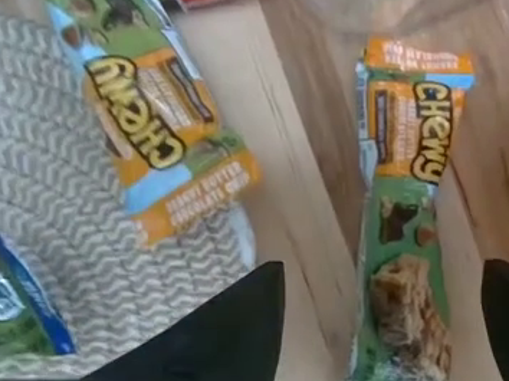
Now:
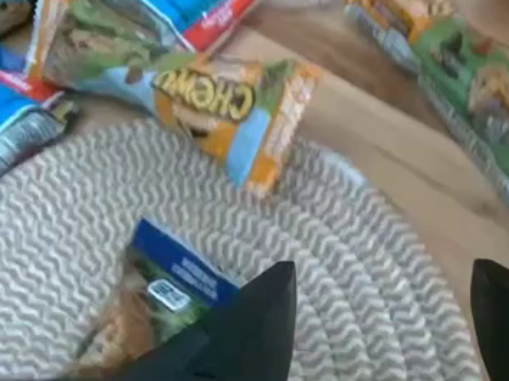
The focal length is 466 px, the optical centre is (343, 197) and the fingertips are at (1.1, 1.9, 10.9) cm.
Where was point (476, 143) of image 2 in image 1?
[361, 299]
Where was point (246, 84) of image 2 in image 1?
[181, 141]
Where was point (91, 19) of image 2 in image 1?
out of view
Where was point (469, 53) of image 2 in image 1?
[410, 234]
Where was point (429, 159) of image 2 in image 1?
[323, 274]
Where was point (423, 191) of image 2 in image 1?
[300, 292]
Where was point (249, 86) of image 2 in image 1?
[183, 145]
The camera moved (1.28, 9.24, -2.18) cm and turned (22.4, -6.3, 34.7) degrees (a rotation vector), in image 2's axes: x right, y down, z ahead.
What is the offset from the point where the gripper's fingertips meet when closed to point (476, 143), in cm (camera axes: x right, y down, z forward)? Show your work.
In image 1: (361, 299)
Lens distortion: small
Without the rotation = (361, 299) rotated by (-22.4, 6.3, -34.7) degrees = (545, 458)
Disparity in y = 458 - 143 = 315 px
Pixels from centre = 458 - 197 = 261 px
Depth = (focal length * move down - pixels from centre * move ahead) / disparity = (466 * 9.24 - 261 * (-2.18)) / 315 = (4305.84 - (-568.98)) / 315 = 4874.82 / 315 = 15.5 cm
Right of the camera = (x - centre x) * depth / focal length = (476 - 343) * 15.5 / 466 = 4.4 cm
Down from the camera = (y - centre y) * depth / focal length = (143 - 197) * 15.5 / 466 = -1.8 cm
From the fingertips = (right, down, depth) - fingertips = (4.4, -1.8, 15.5) - (1.1, 1.9, 10.9) = (3.3, -3.7, 4.6) cm
Is that point where the fingertips would close? no
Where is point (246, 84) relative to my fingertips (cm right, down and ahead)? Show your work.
In image 1: (181, 141)
Lens distortion: small
Without the rotation = (181, 141) rotated by (-22.4, 6.3, -34.7) degrees = (278, 407)
Disparity in y = 407 - 84 = 323 px
Pixels from centre = 407 - 197 = 210 px
Depth = (focal length * move down - pixels from centre * move ahead) / disparity = (466 * 9.24 - 210 * (-2.18)) / 323 = (4305.84 - (-457.8)) / 323 = 4763.64 / 323 = 14.7 cm
Right of the camera = (x - centre x) * depth / focal length = (246 - 343) * 14.7 / 466 = -3.1 cm
Down from the camera = (y - centre y) * depth / focal length = (84 - 197) * 14.7 / 466 = -3.6 cm
From the fingertips = (right, down, depth) - fingertips = (-3.1, -3.6, 14.7) - (1.1, 1.9, 10.9) = (-4.2, -5.5, 3.8) cm
Is that point where the fingertips would close? no
